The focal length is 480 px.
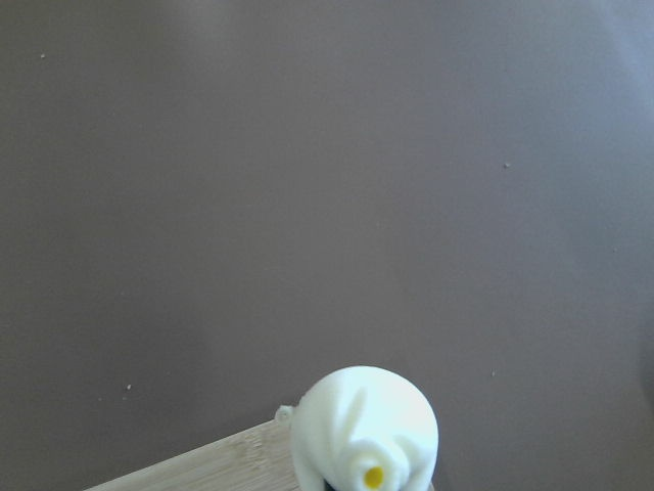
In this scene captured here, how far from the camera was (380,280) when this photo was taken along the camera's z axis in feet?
0.982

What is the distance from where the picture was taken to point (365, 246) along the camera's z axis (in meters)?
0.304

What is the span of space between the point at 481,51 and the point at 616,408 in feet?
0.876

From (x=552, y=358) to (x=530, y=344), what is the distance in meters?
0.016

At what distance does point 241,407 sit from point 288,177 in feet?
0.468

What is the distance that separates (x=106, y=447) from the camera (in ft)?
0.817

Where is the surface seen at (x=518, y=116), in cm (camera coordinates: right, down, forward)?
(14.1, -9.7, 35.0)

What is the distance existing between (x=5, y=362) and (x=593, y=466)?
13.57 inches

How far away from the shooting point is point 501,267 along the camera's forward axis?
0.316m

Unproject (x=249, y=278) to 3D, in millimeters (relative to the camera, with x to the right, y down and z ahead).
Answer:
(-47, 18, 286)

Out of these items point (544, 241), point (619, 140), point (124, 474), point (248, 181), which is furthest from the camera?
point (619, 140)

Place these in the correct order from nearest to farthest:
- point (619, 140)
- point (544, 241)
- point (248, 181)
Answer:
point (248, 181), point (544, 241), point (619, 140)

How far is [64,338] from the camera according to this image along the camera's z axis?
260 mm

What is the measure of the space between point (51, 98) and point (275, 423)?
23.8 cm

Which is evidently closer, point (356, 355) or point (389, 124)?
point (356, 355)

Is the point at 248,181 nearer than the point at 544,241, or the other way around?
the point at 248,181

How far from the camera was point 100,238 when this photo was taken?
277 mm

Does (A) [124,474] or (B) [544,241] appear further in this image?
(B) [544,241]

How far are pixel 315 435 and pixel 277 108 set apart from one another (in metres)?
0.215

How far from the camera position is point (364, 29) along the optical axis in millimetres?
348

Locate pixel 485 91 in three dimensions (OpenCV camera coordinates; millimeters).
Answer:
(117, -116, 352)

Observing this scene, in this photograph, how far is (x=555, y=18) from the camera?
0.383 m

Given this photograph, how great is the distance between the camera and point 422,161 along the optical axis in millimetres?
327
